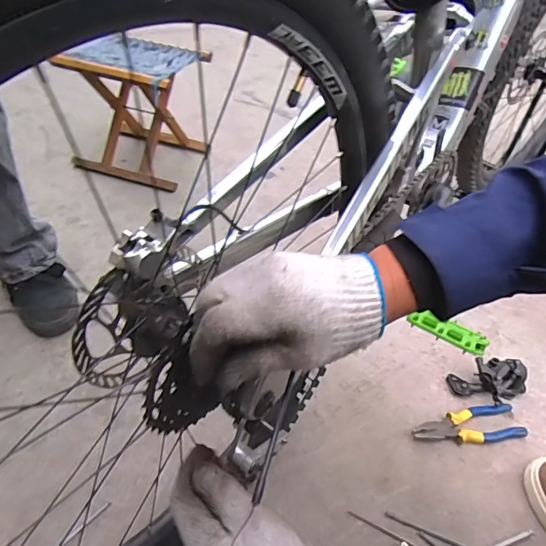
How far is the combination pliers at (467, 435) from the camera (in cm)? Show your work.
Edges: (414, 438), (525, 427)
Physical size across the line of sight ≈ 19.1 cm
Size in pixels = √((525 − 414)² + (438 − 427)²) = 112 px
Focal length ≈ 440 px
Depth = focal length × physical size / size in pixels = 440 × 19.1 / 112 = 75.0 cm
